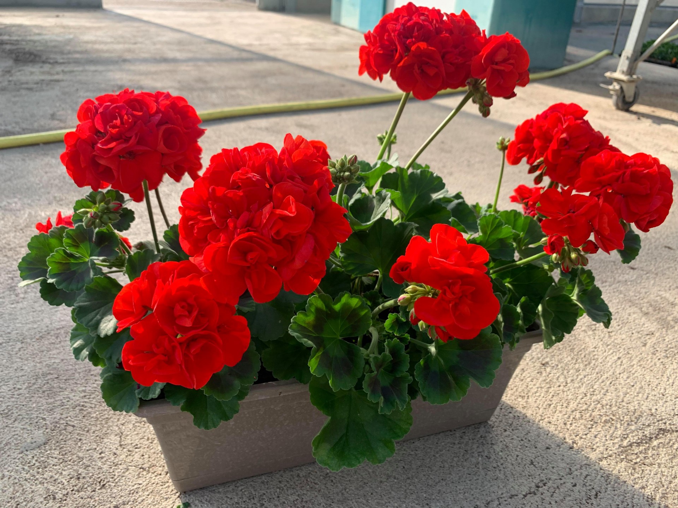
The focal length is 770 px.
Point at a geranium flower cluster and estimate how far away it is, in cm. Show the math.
Position in the image: (263, 219)
Endpoints: (204, 276), (328, 157)
Size in the image = √((328 − 204)² + (276 − 157)²) = 172 px
Physical size ≈ 14.9 cm
Depth = focal length × physical size / size in the image = 770 × 14.9 / 172 = 66.7 cm
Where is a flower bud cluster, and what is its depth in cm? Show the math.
Position in the image: (568, 256)
Endpoints: (542, 243), (587, 264)
Size in the image = √((587 − 542)² + (264 − 243)²) = 50 px
Physical size ≈ 5.3 cm
Depth = focal length × physical size / size in the image = 770 × 5.3 / 50 = 81.6 cm
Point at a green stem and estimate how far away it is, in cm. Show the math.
Position in the image: (439, 128)
Endpoints: (405, 169), (472, 92)
Size in the image = √((472 − 405)² + (169 − 92)²) = 102 px
Physical size ≈ 12.8 cm
Depth = focal length × physical size / size in the image = 770 × 12.8 / 102 = 96.6 cm
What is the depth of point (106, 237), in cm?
90.2
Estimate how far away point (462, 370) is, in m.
0.863
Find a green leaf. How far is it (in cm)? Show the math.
Position in the image: (355, 427)
Endpoints: (311, 401), (400, 438)
Size in the image = √((400 − 311)² + (438 − 401)²) = 96 px
Physical size ≈ 10.8 cm
Depth = focal length × physical size / size in the image = 770 × 10.8 / 96 = 86.6 cm
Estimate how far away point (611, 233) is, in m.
0.775
